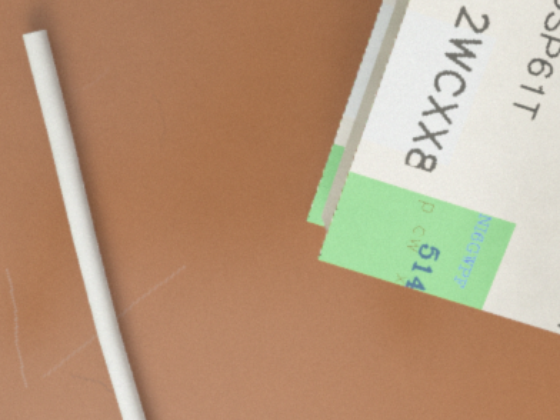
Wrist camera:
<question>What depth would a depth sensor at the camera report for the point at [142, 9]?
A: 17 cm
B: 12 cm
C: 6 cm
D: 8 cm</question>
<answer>A</answer>
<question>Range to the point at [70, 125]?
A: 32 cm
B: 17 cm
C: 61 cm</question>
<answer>B</answer>
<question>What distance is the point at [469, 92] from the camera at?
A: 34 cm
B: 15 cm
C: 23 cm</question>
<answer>B</answer>
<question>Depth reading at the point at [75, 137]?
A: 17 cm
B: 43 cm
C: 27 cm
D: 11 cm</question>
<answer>A</answer>
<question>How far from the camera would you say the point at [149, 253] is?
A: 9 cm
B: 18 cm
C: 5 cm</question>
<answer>B</answer>
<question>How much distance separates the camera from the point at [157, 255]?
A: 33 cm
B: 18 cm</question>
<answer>B</answer>
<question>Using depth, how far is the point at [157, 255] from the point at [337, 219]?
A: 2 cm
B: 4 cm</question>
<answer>B</answer>
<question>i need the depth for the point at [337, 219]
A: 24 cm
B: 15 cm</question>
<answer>B</answer>
